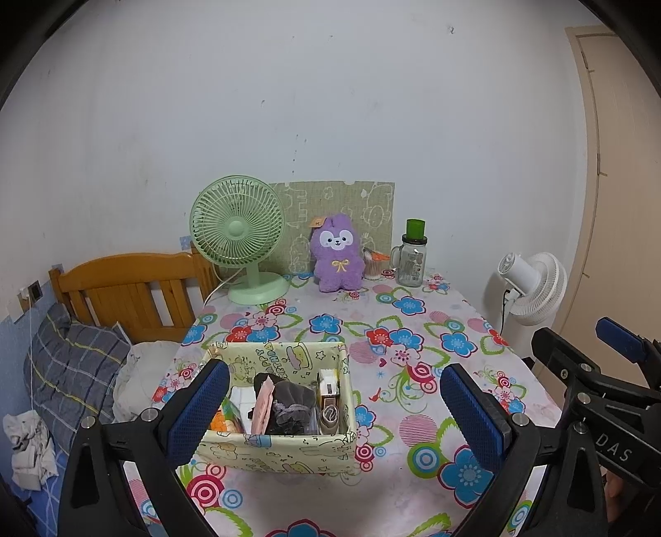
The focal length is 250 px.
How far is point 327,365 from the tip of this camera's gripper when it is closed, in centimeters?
23.7

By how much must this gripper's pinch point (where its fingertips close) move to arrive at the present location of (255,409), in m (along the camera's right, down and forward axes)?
(-0.093, 0.110, 0.140)

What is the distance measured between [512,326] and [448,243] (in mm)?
654

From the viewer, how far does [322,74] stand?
1.775 ft

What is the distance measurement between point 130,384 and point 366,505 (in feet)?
1.952

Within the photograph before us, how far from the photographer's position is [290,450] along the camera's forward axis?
0.720 feet

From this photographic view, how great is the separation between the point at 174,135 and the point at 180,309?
593mm

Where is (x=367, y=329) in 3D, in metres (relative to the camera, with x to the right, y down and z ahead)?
(0.075, 0.087, 0.536)

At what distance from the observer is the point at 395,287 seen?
714mm

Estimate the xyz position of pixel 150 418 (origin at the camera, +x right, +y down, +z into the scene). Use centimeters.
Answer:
(-6.1, 4.4, 6.1)

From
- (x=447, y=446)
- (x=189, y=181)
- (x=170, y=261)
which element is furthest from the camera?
(x=170, y=261)

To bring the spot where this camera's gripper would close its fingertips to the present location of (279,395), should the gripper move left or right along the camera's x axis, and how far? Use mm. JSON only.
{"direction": "left", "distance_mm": 62}

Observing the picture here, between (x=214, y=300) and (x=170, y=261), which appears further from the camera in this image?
(x=170, y=261)

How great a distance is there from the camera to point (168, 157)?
589 millimetres

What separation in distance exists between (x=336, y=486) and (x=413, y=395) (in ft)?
0.632

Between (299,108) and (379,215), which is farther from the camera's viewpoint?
(379,215)

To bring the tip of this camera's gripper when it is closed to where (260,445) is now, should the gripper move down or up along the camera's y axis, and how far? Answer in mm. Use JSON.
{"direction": "down", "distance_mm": 123}

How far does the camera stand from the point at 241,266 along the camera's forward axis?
0.582 m

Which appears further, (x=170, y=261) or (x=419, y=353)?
(x=170, y=261)

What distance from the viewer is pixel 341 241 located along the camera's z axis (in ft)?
2.256

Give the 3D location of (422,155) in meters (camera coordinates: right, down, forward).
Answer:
(0.279, -0.415, 0.680)

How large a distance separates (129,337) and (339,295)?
90.5 cm

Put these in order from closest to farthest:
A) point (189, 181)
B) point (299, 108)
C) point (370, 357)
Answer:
point (370, 357) < point (299, 108) < point (189, 181)

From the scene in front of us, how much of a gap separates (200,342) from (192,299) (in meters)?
0.380

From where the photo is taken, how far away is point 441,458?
0.262 m

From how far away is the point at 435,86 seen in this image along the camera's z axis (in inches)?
22.37

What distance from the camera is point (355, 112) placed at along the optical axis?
0.608 metres
